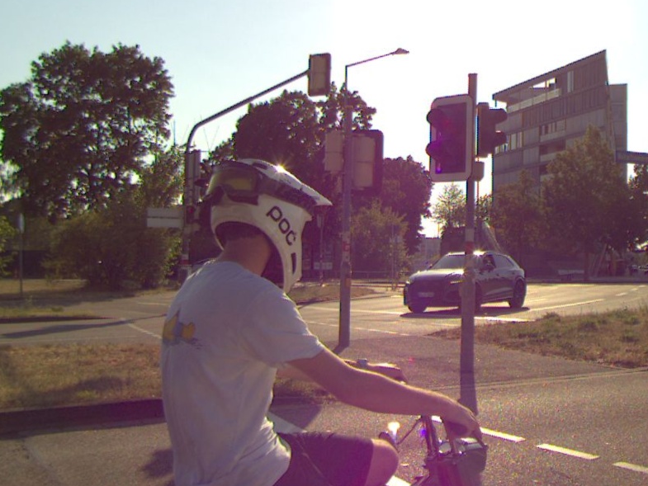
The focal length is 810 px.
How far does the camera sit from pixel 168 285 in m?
2.22

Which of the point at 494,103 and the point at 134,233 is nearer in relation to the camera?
the point at 494,103

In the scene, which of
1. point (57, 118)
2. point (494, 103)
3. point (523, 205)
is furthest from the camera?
point (57, 118)

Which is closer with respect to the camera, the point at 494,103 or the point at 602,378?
the point at 602,378

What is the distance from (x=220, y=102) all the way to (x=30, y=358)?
46.9 feet

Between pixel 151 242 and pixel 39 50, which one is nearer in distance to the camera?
pixel 151 242

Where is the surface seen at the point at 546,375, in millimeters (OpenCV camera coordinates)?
(2505, 1429, 8931)

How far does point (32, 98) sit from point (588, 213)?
163ft

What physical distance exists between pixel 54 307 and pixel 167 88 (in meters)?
56.1

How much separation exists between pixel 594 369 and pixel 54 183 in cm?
6882

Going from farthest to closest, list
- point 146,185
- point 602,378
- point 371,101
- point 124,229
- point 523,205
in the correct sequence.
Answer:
1. point 371,101
2. point 523,205
3. point 146,185
4. point 124,229
5. point 602,378

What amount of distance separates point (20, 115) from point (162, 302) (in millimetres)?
74515

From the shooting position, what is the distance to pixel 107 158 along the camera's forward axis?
75.6 meters

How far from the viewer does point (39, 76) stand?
7163cm

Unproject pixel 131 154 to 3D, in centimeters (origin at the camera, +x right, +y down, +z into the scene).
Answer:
(-1859, -835, 8286)

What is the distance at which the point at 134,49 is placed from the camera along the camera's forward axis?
75105 millimetres

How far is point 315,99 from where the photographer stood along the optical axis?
67186mm

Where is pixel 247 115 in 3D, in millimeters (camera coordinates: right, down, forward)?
(-6339, -10400, 70614)

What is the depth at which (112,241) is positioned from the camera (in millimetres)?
31848

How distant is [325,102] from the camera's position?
66.5m

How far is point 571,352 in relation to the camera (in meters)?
10.8

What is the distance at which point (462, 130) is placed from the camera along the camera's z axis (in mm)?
9407

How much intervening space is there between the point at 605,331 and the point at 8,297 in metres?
19.5
